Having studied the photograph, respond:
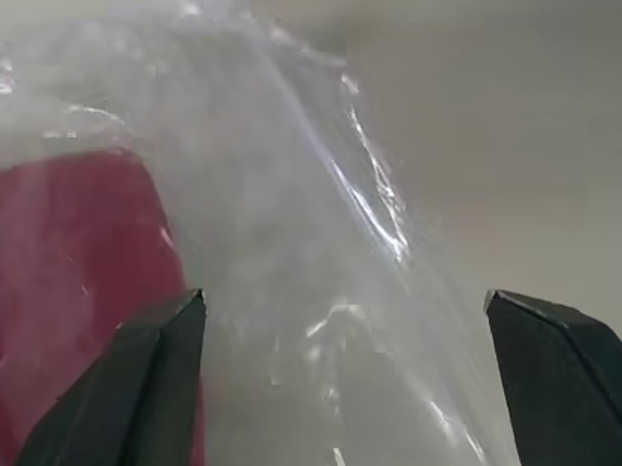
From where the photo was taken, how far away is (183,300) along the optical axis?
96 mm

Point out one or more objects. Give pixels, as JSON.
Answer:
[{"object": "bag", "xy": [329, 369]}]

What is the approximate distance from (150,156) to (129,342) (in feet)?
0.28

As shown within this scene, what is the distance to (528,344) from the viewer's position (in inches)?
3.34

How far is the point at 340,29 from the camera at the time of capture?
0.572 feet

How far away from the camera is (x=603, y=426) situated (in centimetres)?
6.5

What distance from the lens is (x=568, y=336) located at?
0.246 feet

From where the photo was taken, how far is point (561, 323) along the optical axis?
7.8 cm

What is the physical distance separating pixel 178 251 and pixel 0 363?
45 mm

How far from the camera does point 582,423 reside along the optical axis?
6.8 cm

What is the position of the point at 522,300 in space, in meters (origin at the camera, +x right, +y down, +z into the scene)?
(0.033, 0.011, 0.091)

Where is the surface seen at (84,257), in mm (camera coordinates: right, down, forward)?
(-49, 5, 126)

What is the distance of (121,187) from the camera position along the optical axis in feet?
0.44
